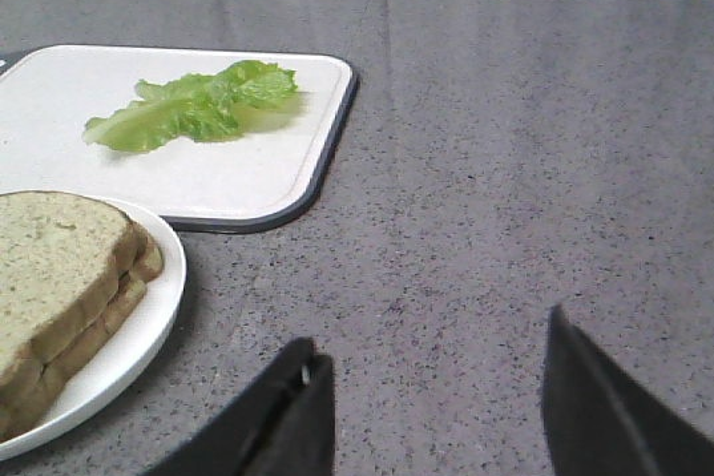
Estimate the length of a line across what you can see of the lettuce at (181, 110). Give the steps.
True span: about 15.1 cm
Opposite edges: (85, 129), (296, 88)
Span in the image = sqrt((296 - 85)^2 + (129 - 88)^2) = 215 px
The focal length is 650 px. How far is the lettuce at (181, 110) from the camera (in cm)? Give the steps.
Depth = focal length * true span / span in the image = 650 * 15.1 / 215 = 45.7 cm
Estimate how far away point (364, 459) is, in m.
0.29
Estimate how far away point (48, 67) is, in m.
0.59
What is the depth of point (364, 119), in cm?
52.8
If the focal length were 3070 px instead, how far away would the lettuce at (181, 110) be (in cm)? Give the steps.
Depth = focal length * true span / span in the image = 3070 * 15.1 / 215 = 215.6 cm
